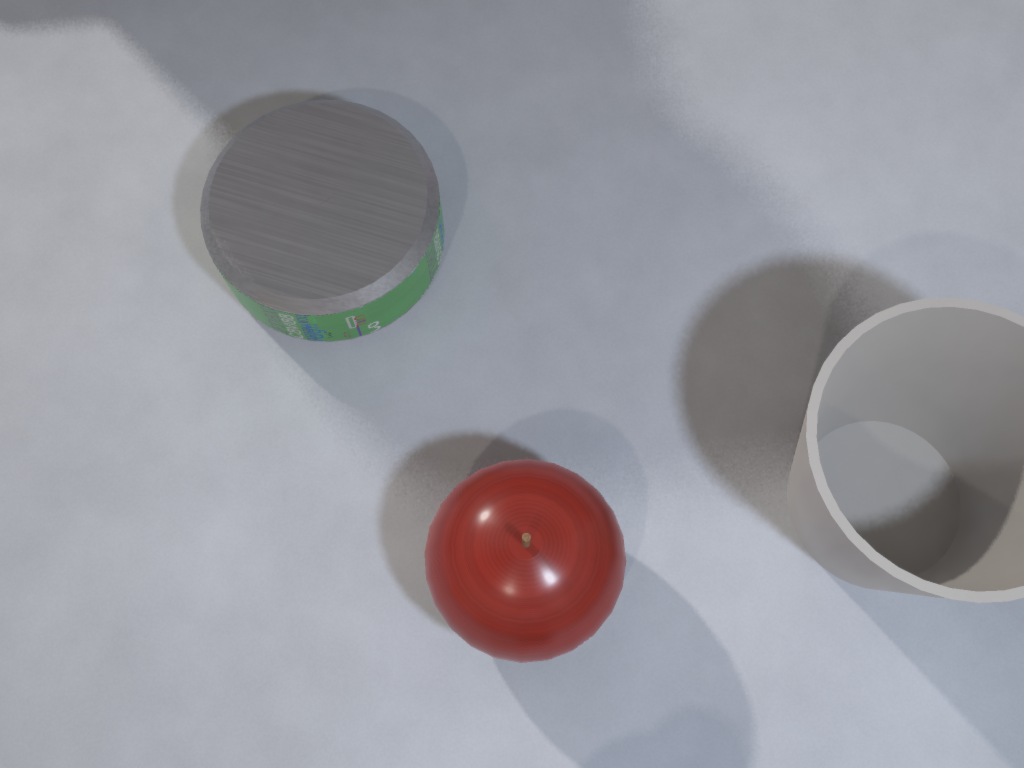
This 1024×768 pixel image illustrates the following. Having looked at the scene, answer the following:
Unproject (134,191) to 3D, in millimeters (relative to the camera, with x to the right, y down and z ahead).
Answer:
(-147, -75, 417)

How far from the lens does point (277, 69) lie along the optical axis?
0.435 meters

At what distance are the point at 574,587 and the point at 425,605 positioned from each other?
0.073 metres

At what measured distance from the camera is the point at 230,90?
0.432m

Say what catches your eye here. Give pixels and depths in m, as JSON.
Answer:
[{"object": "can", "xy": [324, 219], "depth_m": 0.375}]

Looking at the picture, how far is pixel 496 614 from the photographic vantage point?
0.315 meters

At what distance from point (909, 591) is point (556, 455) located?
0.128 metres

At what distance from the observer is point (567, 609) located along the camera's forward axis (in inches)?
12.45

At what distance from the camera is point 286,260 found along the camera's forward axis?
37.0cm

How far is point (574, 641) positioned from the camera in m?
0.325

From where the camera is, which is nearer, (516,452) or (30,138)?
(516,452)

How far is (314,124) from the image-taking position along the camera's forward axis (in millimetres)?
386

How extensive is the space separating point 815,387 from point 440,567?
12.3cm

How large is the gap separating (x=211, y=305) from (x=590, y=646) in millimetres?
187

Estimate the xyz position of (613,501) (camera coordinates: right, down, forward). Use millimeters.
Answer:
(36, 41, 379)

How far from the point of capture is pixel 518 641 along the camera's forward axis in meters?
0.319

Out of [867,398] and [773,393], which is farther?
[773,393]
